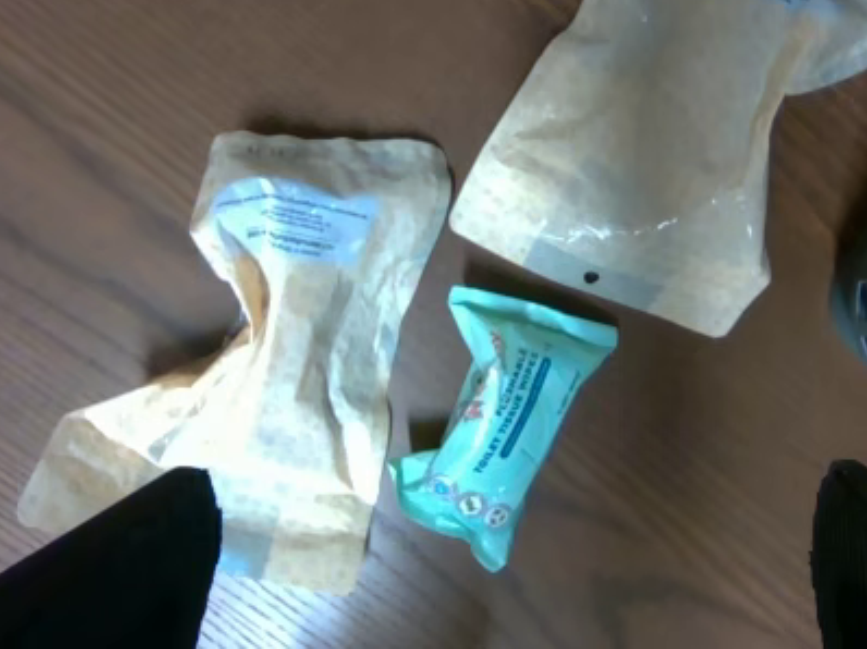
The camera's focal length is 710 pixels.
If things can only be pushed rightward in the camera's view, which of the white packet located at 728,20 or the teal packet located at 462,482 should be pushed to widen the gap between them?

the white packet

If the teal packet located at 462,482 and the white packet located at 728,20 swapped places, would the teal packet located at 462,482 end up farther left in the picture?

no

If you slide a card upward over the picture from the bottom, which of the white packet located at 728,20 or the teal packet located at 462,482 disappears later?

the white packet

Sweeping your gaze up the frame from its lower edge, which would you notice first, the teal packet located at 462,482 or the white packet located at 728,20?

the teal packet

